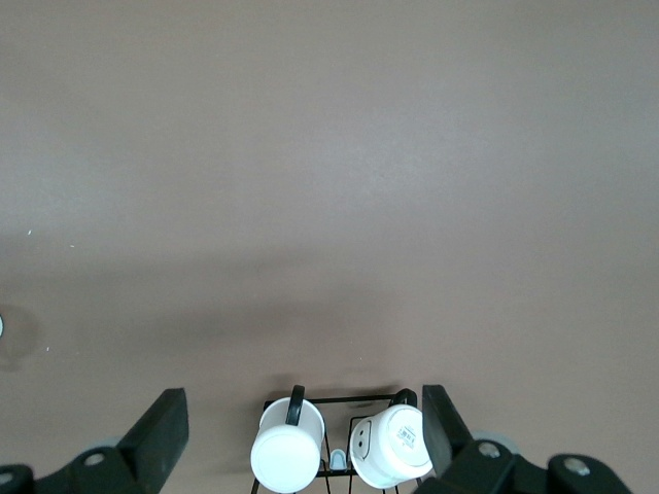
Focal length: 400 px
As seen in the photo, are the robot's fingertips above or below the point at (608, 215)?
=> below
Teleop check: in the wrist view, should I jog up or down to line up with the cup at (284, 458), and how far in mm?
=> down by 228 millimeters
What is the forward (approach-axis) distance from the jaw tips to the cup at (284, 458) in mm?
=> 290 millimeters
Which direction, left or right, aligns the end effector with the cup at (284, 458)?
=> left
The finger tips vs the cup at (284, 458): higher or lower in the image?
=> higher
